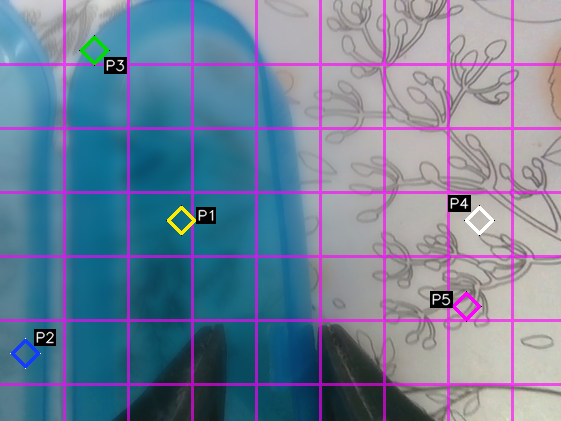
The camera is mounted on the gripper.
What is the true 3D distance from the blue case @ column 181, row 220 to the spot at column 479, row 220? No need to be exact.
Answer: around 0.08 meters
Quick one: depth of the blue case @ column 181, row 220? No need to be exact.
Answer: around 0.11 meters
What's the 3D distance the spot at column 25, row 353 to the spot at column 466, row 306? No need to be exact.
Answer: around 0.12 meters
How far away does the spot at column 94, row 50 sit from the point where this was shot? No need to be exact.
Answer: around 0.11 meters
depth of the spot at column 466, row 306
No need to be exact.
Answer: around 0.10 meters
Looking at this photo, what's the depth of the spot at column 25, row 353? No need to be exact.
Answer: around 0.11 meters
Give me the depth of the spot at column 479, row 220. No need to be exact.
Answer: around 0.10 meters
